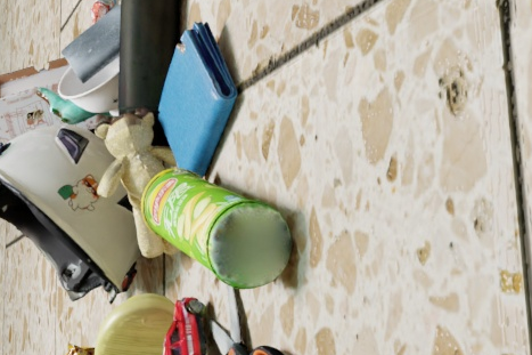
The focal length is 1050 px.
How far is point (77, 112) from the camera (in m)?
1.278
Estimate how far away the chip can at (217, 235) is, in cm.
91.7
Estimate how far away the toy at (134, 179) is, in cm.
110.0
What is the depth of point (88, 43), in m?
1.252
